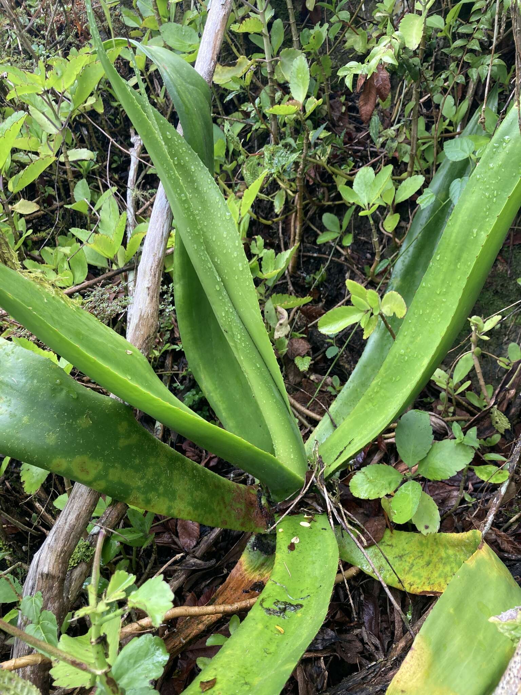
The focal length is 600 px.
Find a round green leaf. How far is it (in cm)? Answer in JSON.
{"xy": [445, 459], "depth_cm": 88.7}
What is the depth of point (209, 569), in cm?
103.8
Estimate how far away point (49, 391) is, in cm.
75.3
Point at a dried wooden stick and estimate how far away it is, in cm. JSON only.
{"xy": [187, 614], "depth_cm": 80.2}
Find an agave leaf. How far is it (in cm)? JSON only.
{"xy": [188, 283], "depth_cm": 100.5}
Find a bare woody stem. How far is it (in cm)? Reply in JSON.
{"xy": [415, 107], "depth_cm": 122.5}
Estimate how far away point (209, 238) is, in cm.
96.4
